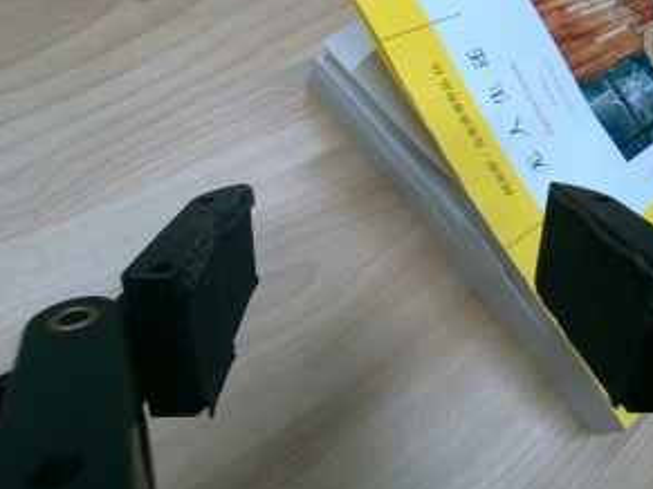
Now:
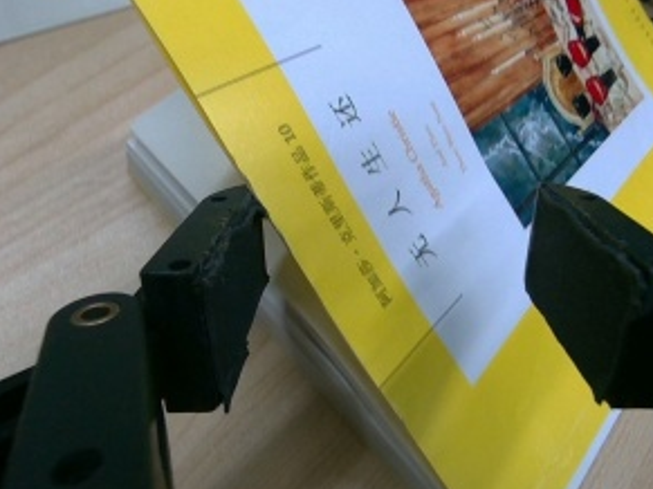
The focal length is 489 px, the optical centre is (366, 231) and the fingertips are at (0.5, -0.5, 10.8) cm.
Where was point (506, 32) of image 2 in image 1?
[609, 10]
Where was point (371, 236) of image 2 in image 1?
[497, 146]
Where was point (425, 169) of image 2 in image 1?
[539, 105]
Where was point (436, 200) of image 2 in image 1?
[548, 129]
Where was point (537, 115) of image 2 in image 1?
[639, 76]
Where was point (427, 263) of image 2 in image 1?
[541, 172]
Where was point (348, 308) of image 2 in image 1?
[481, 191]
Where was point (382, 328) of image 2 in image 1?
[506, 210]
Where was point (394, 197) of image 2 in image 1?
[514, 122]
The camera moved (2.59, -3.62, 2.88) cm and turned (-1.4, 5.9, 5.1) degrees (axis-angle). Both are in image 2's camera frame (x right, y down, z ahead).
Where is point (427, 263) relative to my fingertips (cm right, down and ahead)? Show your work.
Same point in image 1: (541, 172)
Lens distortion: small
Without the rotation = (541, 172) rotated by (1.4, -5.9, -5.1) degrees = (480, 149)
Parallax in y = 149 - 263 = -114 px
Pixels from centre = 149 - 231 = -82 px
Depth = (focal length × move down - pixels from centre × move ahead) / parallax = (489 × (-3.62) - (-82) × 2.88) / (-114) = (-1770.18 - (-236.16)) / (-114) = -1534.02 / (-114) = 13.5 cm
Right of the camera = (x - centre x) × depth / focal length = (427 - 366) × 13.5 / 489 = 1.7 cm
Down from the camera = (y - centre y) × depth / focal length = (263 - 231) × 13.5 / 489 = 0.9 cm
Offset = (right, down, depth) - fingertips = (1.7, 0.9, 13.5) - (0.5, -0.5, 10.8) = (1.2, 1.4, 2.7) cm
If I closed now, would that point be between the fingertips? no
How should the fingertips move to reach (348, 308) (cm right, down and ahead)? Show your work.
Same point in image 1: (481, 191)
Lens distortion: small
Without the rotation = (481, 191) rotated by (1.4, -5.9, -5.1) degrees = (425, 172)
Parallax in y = 172 - 308 = -136 px
Pixels from centre = 172 - 231 = -59 px
Depth = (focal length × move down - pixels from centre × move ahead) / parallax = (489 × (-3.62) - (-59) × 2.88) / (-136) = (-1770.18 - (-169.92)) / (-136) = -1600.26 / (-136) = 11.8 cm
Right of the camera = (x - centre x) × depth / focal length = (348 - 366) × 11.8 / 489 = -0.4 cm
Down from the camera = (y - centre y) × depth / focal length = (308 - 231) × 11.8 / 489 = 1.9 cm
Offset = (right, down, depth) - fingertips = (-0.4, 1.9, 11.8) - (0.5, -0.5, 10.8) = (-0.9, 2.4, 1.0) cm
If I closed now, would that point be between the fingertips? no
